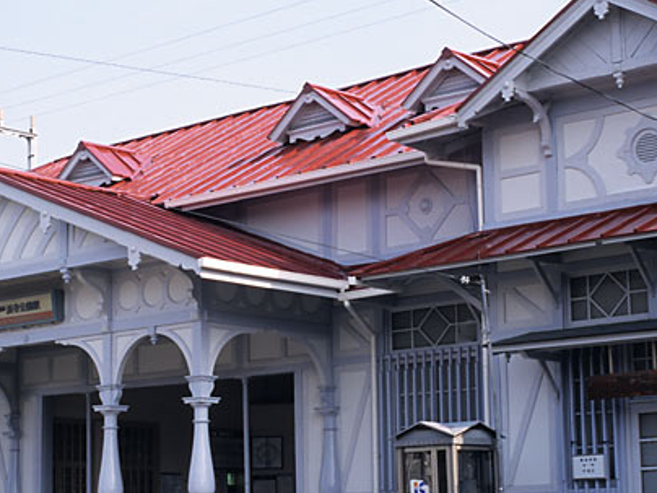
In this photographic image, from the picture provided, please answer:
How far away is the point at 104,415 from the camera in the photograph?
758 inches

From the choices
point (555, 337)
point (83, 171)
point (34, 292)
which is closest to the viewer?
point (555, 337)

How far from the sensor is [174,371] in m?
21.7

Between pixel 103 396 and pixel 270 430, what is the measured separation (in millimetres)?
6123

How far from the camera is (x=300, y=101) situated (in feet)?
71.3

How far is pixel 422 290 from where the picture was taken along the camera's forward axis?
18919mm

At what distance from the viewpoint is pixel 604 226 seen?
16.2 metres

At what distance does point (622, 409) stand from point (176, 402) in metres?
10.8

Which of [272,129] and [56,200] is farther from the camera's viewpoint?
[272,129]

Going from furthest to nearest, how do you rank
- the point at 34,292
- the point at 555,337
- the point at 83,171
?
1. the point at 83,171
2. the point at 34,292
3. the point at 555,337

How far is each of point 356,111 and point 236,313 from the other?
4.09 metres

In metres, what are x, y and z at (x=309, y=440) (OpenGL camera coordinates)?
(-0.26, -2.69, -19.92)

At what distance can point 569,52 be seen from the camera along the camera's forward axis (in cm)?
1717

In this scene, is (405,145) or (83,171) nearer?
(405,145)

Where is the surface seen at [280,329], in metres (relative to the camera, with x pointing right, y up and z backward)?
(-0.65, -1.12, -19.32)

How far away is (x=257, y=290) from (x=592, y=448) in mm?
5017

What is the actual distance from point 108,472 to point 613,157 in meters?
7.78

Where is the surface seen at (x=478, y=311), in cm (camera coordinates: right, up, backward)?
(190, -82, -1819)

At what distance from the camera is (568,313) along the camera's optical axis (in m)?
17.3

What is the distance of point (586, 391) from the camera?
55.6 ft

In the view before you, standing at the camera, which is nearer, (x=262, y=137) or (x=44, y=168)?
(x=262, y=137)

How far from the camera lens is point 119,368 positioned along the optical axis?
19.4 m

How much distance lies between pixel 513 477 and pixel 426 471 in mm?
1635
